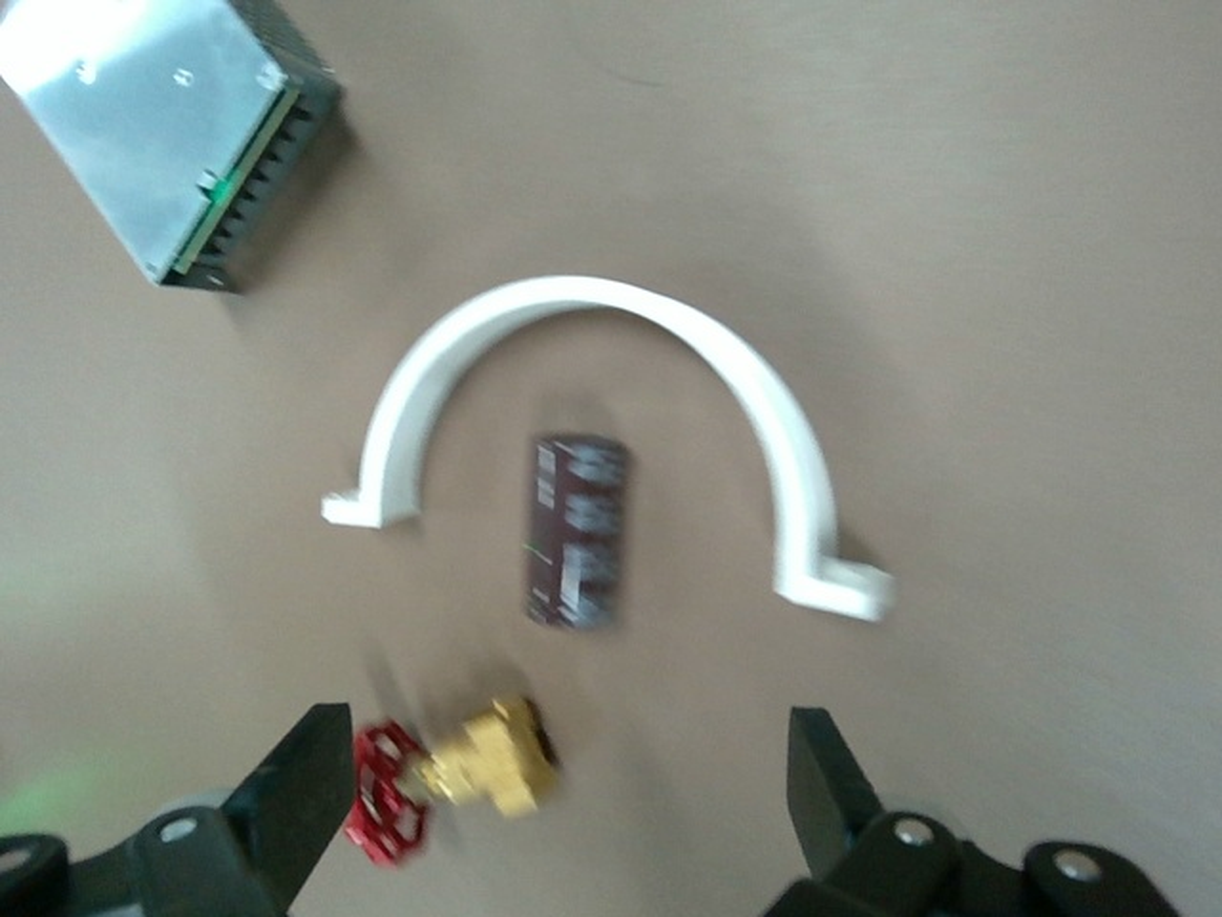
width of the dark cylindrical capacitor at <577, 530> (centimeters): 3.3
the dark cylindrical capacitor at <577, 530> tip-to-tip length (centimeters): 6.4
front-most of the white arched clip at <596, 295>, the grey metal box at <167, 130>: white arched clip
the brass valve at <459, 768> to the white arched clip at <596, 295> straight line (centimeters): 17.4
